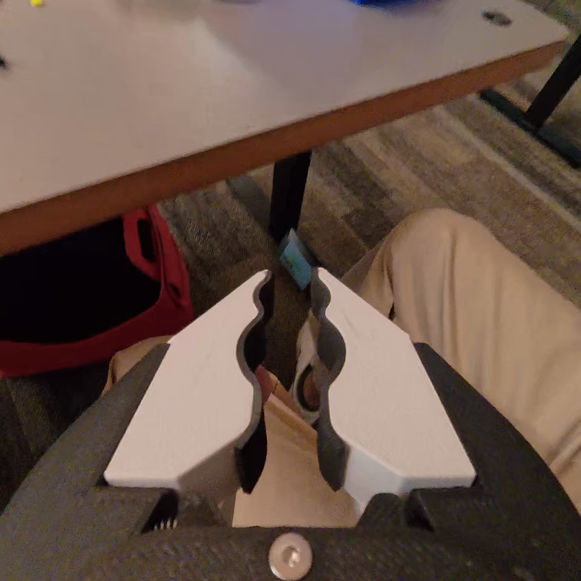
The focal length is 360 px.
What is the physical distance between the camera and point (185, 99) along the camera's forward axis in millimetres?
285

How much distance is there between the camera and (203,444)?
0.223 ft

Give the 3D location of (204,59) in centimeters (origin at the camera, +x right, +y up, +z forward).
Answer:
(-7.1, 19.0, 31.7)

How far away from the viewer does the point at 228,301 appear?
0.369 ft

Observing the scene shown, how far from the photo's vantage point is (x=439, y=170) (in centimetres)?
140.2

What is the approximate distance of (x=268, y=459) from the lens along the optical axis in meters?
0.235

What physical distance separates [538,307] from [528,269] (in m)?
0.102

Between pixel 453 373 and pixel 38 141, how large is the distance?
0.919 feet

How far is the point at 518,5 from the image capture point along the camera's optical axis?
18.16 inches

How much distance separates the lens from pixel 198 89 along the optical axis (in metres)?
0.293

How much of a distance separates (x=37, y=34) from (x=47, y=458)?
372 mm

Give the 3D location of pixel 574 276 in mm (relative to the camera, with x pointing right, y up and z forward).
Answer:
(945, 38, 1191)

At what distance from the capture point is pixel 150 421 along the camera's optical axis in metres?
0.073

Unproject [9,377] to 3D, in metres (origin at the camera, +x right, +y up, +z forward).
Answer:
(-0.629, -0.201, 0.818)

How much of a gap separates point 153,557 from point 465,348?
313mm

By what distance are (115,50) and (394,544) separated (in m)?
0.379

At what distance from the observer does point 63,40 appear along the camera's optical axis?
1.010 feet
